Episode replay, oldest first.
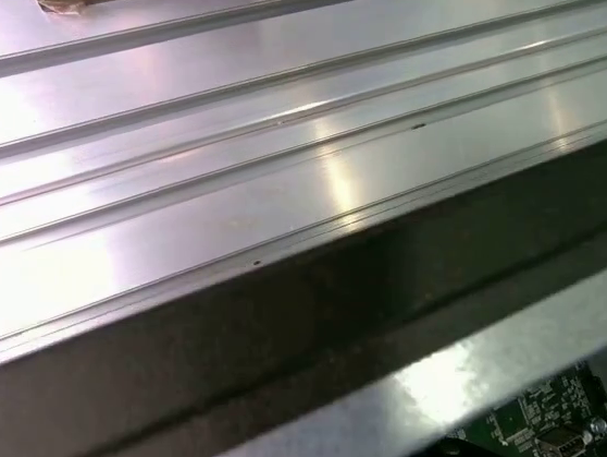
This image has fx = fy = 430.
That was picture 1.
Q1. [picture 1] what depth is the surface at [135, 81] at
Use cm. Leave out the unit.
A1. 20.5

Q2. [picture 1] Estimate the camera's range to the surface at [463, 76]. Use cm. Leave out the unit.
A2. 24.2

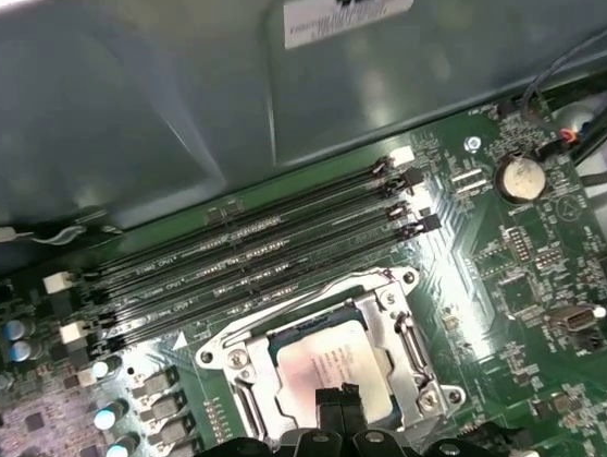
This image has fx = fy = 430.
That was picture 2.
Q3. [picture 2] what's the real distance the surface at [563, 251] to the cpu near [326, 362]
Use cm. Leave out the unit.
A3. 12.2

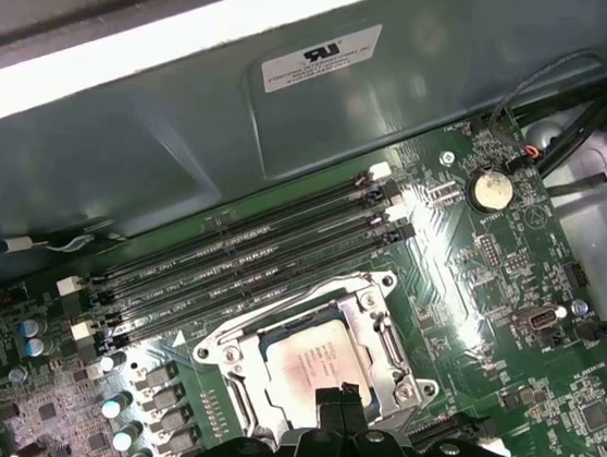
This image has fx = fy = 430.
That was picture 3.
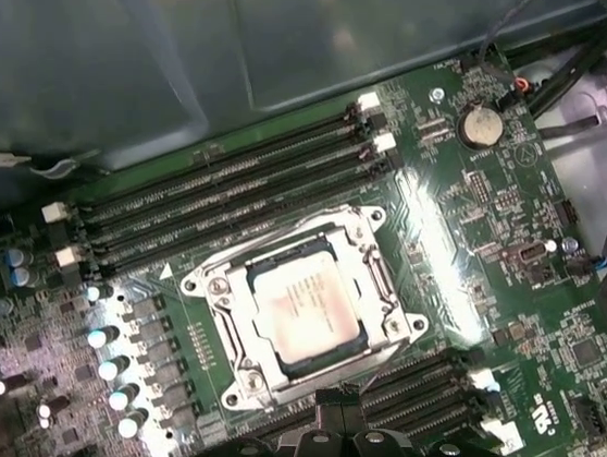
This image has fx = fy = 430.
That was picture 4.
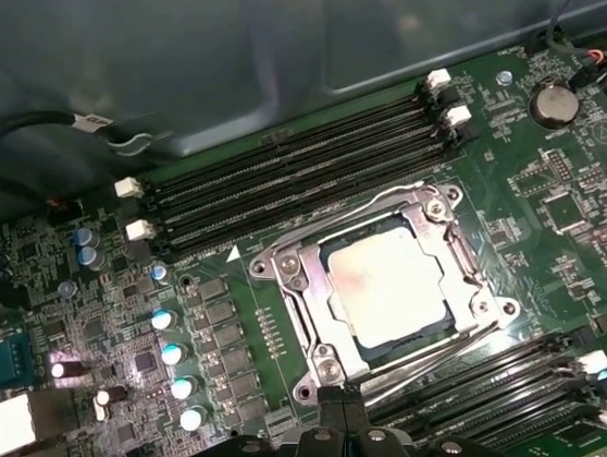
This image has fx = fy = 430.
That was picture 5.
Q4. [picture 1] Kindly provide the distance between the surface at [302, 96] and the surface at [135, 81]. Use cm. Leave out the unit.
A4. 8.0

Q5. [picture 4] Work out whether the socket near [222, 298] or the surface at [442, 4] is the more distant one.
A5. socket near [222, 298]

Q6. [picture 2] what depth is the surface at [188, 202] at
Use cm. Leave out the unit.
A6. 18.9

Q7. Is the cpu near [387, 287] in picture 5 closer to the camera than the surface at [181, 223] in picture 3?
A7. yes

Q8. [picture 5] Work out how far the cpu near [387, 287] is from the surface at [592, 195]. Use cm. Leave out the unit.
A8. 11.0

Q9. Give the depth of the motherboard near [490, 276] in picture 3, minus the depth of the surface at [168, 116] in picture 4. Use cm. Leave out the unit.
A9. 3.3

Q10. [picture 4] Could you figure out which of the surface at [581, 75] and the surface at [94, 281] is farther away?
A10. surface at [581, 75]

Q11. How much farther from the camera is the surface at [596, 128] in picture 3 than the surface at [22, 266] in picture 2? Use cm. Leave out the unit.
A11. 5.8

